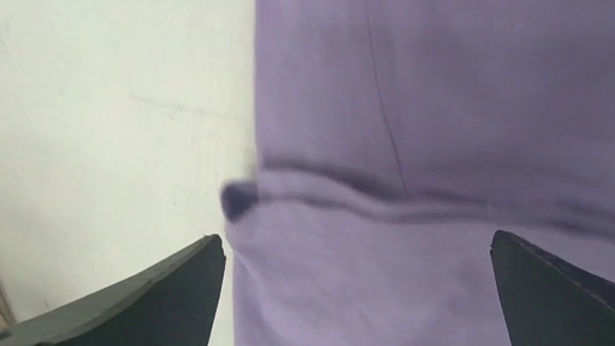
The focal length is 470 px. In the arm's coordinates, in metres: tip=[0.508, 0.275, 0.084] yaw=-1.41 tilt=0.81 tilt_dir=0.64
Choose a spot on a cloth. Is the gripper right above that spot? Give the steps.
Cloth: at (484, 63)
Where the gripper would land: (420, 206)
Offset right in the image ≈ 0.026 m
Offset up in the image ≈ 0.059 m
Image right, in the arm's axes = (cos(yaw), sin(yaw)) = (cos(-1.41), sin(-1.41)) = (0.160, -0.987)
Image up, in the arm's axes = (-sin(yaw), cos(yaw)) = (0.987, 0.160)
Move = offset right · image right + offset up · image up = 0.026 · (0.160, -0.987) + 0.059 · (0.987, 0.160) = (0.062, -0.016) m
Goal = tip + move = (0.508, 0.275) + (0.062, -0.016) = (0.570, 0.259) m
Length of the move = √(0.062² + (-0.016)²) = 0.064 m
Lined up (within 0.02 m)? 0.064 ≥ 0.02, so no
